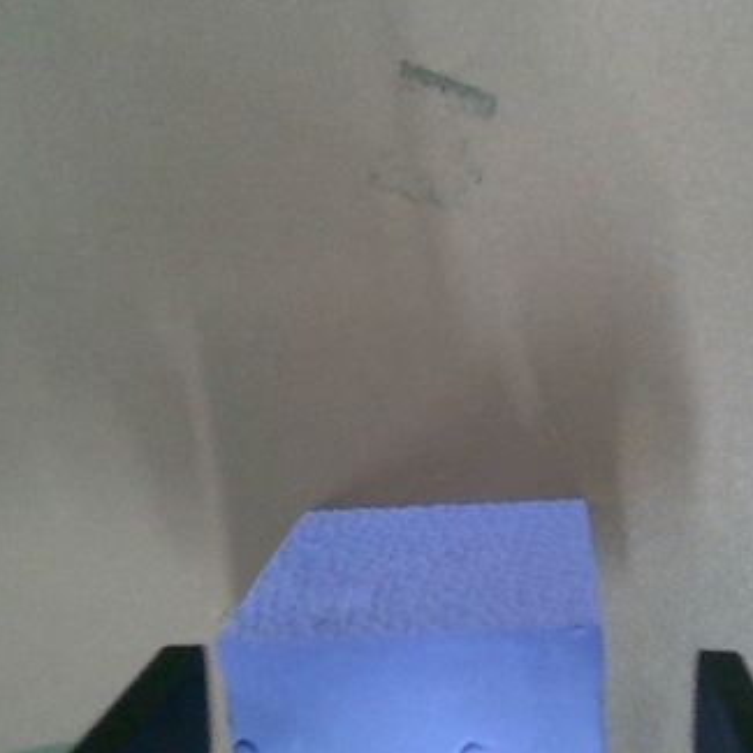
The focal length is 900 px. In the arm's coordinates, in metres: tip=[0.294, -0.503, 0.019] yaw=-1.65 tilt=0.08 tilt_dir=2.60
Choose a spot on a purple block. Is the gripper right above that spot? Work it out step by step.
Purple block: pixel (418, 726)
Going straight down, the gripper lands at: (451, 715)
Gap right in the image ~ 0.000 m
Gap up in the image ~ 0.018 m
Image right, in the arm's axes = (cos(yaw), sin(yaw)) = (cos(-1.65), sin(-1.65)) = (-0.079, -0.997)
Image up, in the arm's axes = (-sin(yaw), cos(yaw)) = (0.997, -0.079)
Move = gap right * image right + gap up * image up = 0.000 * (-0.079, -0.997) + 0.018 * (0.997, -0.079) = (0.018, -0.001) m
Target = tip + move = (0.294, -0.503) + (0.018, -0.001) = (0.312, -0.504) m
Distance to move = sqrt(0.018**2 + (-0.001)**2) = 0.018 m
Lined up (within 0.02 m)? 0.018 < 0.02, so yes
